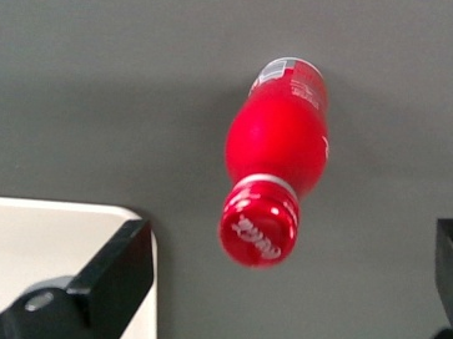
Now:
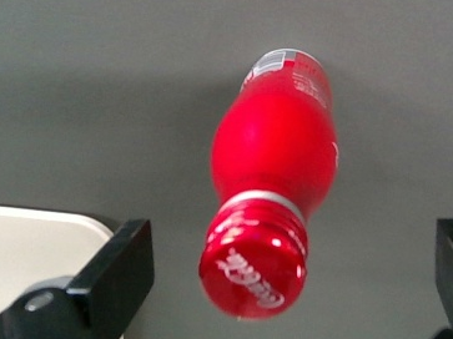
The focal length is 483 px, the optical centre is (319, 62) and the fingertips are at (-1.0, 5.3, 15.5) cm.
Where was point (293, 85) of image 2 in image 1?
[291, 90]
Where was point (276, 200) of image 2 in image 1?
[275, 181]
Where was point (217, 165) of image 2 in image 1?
[230, 156]
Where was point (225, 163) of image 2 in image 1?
[236, 154]
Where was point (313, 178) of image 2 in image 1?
[306, 166]
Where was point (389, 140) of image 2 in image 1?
[383, 136]
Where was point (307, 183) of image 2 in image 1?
[301, 170]
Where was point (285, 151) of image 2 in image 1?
[282, 144]
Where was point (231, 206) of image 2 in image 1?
[241, 185]
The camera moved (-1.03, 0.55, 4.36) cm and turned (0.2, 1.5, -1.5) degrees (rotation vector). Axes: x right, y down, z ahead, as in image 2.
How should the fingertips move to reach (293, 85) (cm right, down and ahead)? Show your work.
Match in image 1: (291, 90)
Lens distortion: small, but the shift is too small to rely on once the turn is undone
Estimated depth ≈ 21.2 cm
Right of the camera = (x - centre x) * depth / focal length = (293 - 319) * 21.2 / 483 = -1.1 cm
Down from the camera = (y - centre y) * depth / focal length = (85 - 62) * 21.2 / 483 = 1.0 cm
From the fingertips = (right, down, depth) - fingertips = (-1.1, 1.0, 21.2) - (-1.0, 5.3, 15.5) = (-0.1, -4.3, 5.7) cm
Is that point where the fingertips would close? no
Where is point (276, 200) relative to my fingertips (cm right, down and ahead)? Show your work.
Match in image 1: (275, 181)
Lens distortion: small
With the camera's turn undone = (275, 181) rotated by (-0.2, -1.5, 1.5) degrees = (259, 182)
Disparity in y = 182 - 200 = -18 px
Pixels from centre = 182 - 62 = 120 px
Depth = (focal length * move down - pixels from centre * move ahead) / disparity = (483 * 0.55 - 120 * 4.36) / (-18) = (265.65 - 523.2) / (-18) = -257.55 / (-18) = 14.3 cm
Right of the camera = (x - centre x) * depth / focal length = (276 - 319) * 14.3 / 483 = -1.3 cm
Down from the camera = (y - centre y) * depth / focal length = (200 - 62) * 14.3 / 483 = 4.1 cm
From the fingertips = (right, down, depth) - fingertips = (-1.3, 4.1, 14.3) - (-1.0, 5.3, 15.5) = (-0.3, -1.2, -1.2) cm
Is that point where the fingertips would close? maybe
